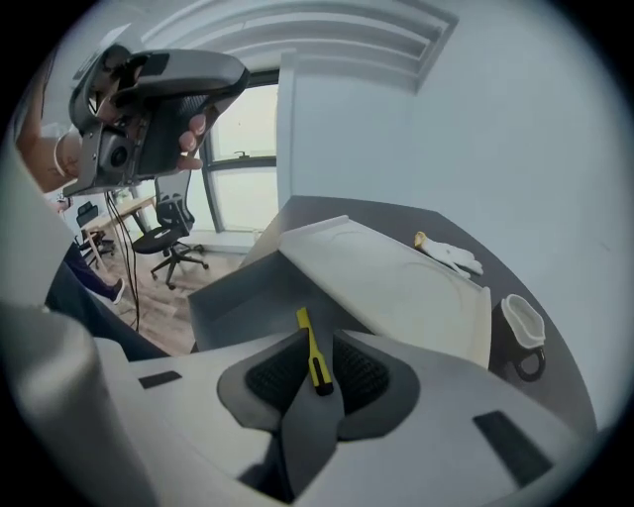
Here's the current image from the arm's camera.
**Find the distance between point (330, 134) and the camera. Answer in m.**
about 1.0 m

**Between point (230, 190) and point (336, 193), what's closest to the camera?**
point (336, 193)

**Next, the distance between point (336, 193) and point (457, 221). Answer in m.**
about 1.0 m

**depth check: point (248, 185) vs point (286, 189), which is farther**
point (248, 185)

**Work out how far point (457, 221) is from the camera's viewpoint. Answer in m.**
about 0.7 m

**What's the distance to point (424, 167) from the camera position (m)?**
about 0.8 m

